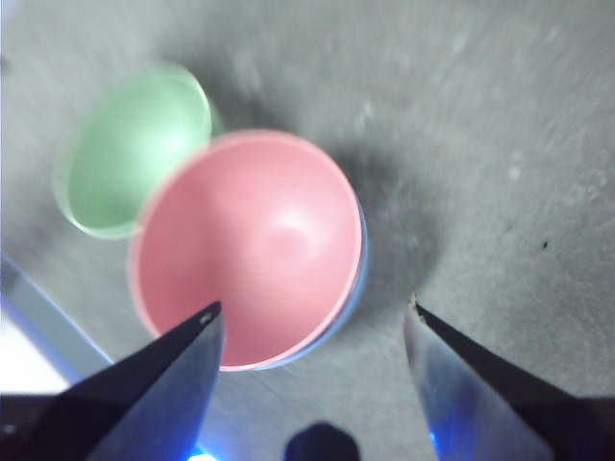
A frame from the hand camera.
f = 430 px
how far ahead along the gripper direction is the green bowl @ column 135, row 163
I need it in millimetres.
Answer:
Roughly 296 millimetres.
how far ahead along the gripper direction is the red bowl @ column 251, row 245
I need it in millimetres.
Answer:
Roughly 206 millimetres.
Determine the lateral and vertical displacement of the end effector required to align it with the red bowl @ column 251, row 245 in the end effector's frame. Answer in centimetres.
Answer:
The alignment correction needed for the red bowl @ column 251, row 245 in gripper coordinates is 5 centimetres left and 7 centimetres down.
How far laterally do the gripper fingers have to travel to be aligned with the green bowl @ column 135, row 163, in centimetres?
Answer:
Roughly 17 centimetres left for the green bowl @ column 135, row 163.
